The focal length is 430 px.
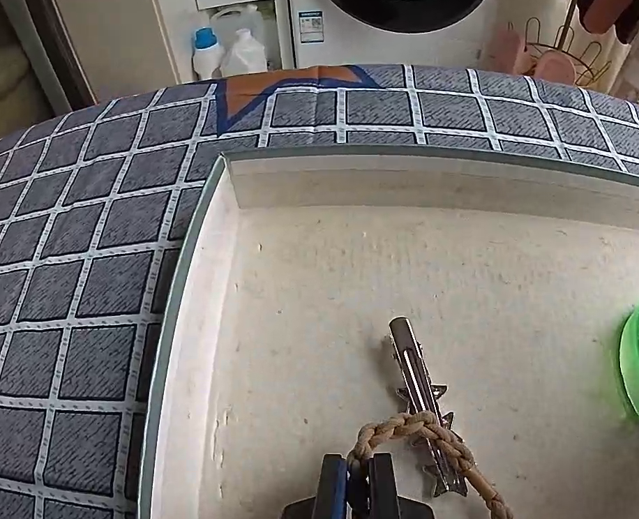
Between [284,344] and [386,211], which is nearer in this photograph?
[284,344]

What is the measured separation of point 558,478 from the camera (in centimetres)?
11.7

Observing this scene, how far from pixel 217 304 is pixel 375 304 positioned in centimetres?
6.2

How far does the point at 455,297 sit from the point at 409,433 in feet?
0.20

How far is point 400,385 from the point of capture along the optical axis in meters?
0.14

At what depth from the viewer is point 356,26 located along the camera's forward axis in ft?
3.62

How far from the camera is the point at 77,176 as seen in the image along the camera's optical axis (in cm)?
24.2

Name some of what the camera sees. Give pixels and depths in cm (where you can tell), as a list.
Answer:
- shallow white tray [495, 257]: 17.3 cm
- gold wire rack [566, 27]
- grey checked cloth [63, 312]: 18.1 cm
- clear green bangle [635, 340]
- tan braided bracelet [485, 504]
- silver star hair clip [415, 368]: 13.6 cm

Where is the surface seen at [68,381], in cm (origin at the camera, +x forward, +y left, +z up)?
(16.0, 11.1, -4.6)

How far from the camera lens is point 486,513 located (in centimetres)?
11.3

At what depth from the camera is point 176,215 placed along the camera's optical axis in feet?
0.68

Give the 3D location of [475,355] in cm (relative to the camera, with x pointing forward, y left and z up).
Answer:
(14.7, -5.7, -3.4)

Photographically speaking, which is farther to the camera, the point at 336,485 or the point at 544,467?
the point at 544,467

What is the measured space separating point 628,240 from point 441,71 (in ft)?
0.53

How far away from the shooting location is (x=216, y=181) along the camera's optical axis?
0.17 metres

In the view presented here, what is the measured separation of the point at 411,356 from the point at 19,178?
290 mm

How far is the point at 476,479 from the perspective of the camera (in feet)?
0.37

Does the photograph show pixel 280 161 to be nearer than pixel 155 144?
Yes
